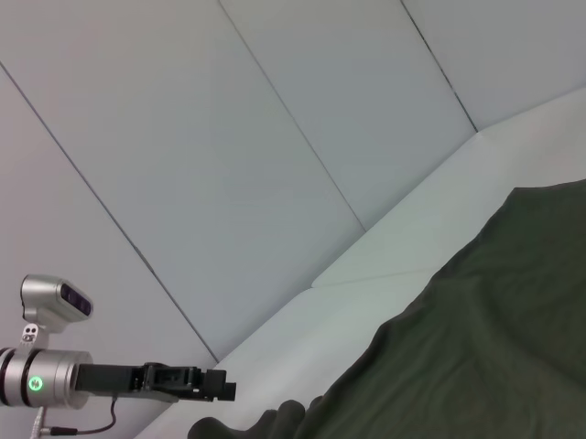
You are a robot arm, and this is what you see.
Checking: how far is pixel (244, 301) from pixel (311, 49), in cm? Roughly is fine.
Close to 52 cm.

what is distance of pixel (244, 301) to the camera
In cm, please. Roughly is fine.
Approximately 96 cm.

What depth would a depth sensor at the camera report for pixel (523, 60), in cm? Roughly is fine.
About 111 cm from the camera.

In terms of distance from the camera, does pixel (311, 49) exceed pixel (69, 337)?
Yes.

